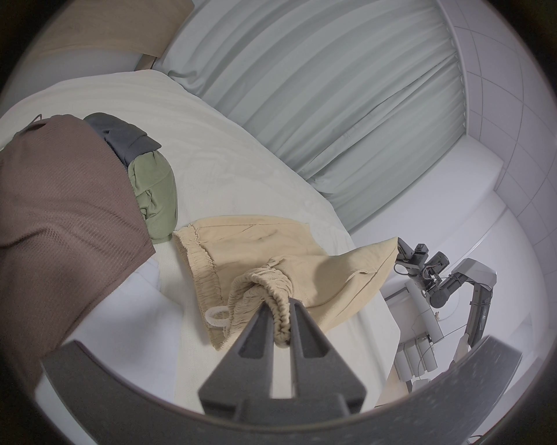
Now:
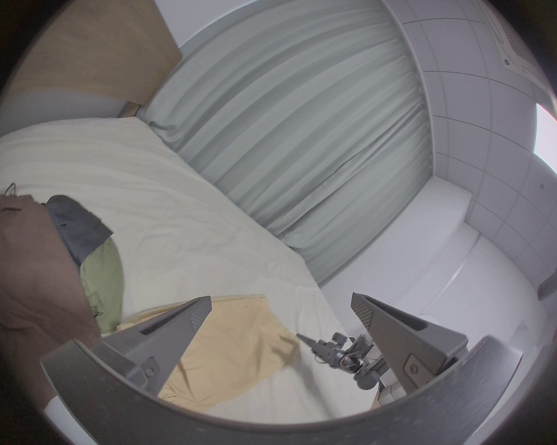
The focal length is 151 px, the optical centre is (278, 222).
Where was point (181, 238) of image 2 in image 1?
[226, 163]
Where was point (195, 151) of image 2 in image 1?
[220, 95]
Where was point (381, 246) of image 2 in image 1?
[410, 199]
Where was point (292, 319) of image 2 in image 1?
[332, 251]
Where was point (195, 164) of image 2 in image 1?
[221, 108]
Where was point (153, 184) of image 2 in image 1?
[188, 118]
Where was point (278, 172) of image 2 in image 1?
[309, 111]
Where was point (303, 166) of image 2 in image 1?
[335, 105]
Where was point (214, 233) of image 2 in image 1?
[254, 165]
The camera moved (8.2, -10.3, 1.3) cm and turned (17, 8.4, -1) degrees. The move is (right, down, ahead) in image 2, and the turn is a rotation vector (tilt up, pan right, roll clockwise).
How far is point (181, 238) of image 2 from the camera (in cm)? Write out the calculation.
In image 1: (226, 163)
Lens distortion: too large to triangulate
Estimated depth ~ 41.5 cm
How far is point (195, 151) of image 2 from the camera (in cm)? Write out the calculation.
In image 1: (220, 95)
Lens distortion: too large to triangulate
Estimated depth ~ 90.4 cm
